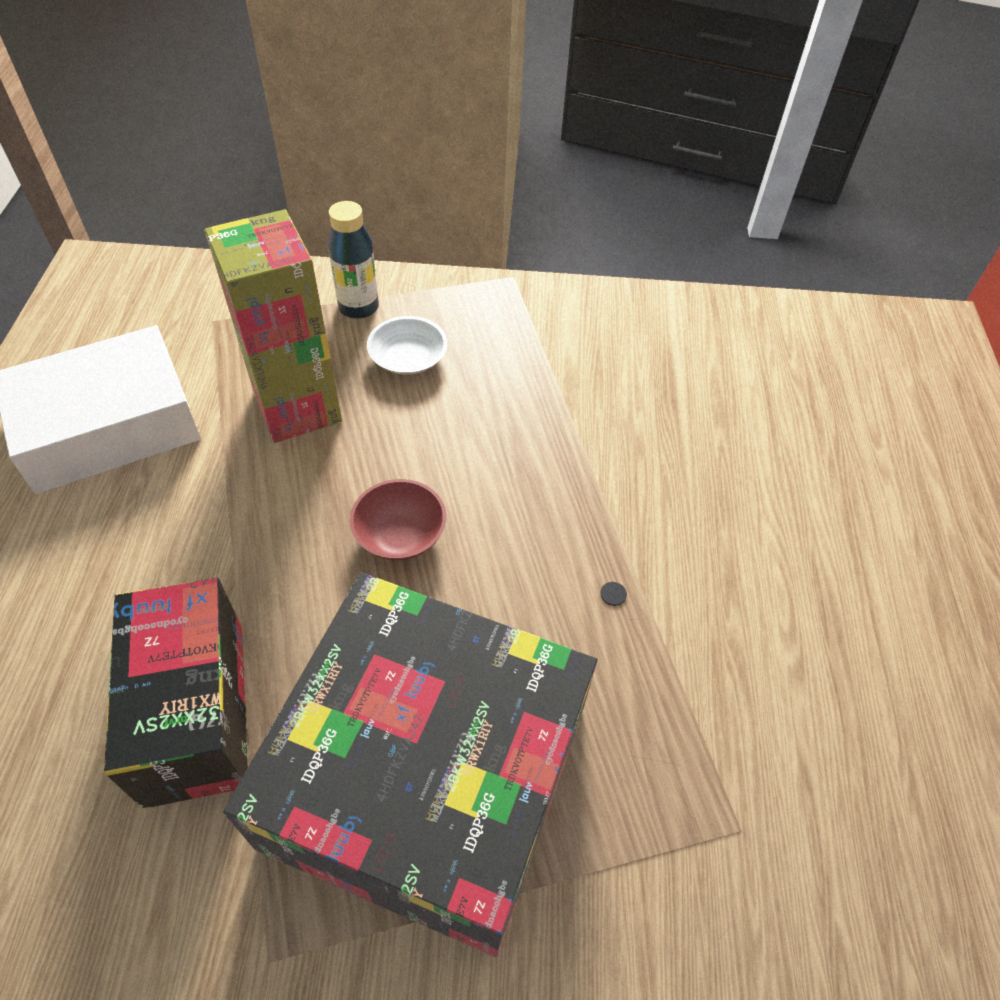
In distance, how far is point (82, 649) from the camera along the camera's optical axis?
2.059 ft

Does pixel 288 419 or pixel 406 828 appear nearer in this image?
pixel 406 828

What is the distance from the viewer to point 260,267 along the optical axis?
612 mm

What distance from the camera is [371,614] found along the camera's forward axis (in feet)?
1.808

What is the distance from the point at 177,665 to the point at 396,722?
0.152 meters

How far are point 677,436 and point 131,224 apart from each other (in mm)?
1954

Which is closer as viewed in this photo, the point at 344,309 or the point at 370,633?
the point at 370,633

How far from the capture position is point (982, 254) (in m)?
2.239

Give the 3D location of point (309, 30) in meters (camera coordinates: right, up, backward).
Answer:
(-0.334, 0.823, -1.460)

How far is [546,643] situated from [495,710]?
57 millimetres

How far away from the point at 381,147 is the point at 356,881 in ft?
4.825

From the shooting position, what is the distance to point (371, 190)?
5.608ft

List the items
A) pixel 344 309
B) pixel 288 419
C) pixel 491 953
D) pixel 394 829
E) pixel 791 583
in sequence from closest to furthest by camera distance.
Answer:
pixel 394 829 → pixel 491 953 → pixel 791 583 → pixel 288 419 → pixel 344 309

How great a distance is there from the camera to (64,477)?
2.329ft

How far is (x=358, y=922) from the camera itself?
0.524 metres

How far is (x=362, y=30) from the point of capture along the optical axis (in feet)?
4.770

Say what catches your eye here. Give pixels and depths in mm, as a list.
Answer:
- bottle (352, 261): 792 mm
- box (417, 760): 495 mm

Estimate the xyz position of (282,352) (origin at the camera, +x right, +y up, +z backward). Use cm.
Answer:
(-17.6, 11.9, -67.3)
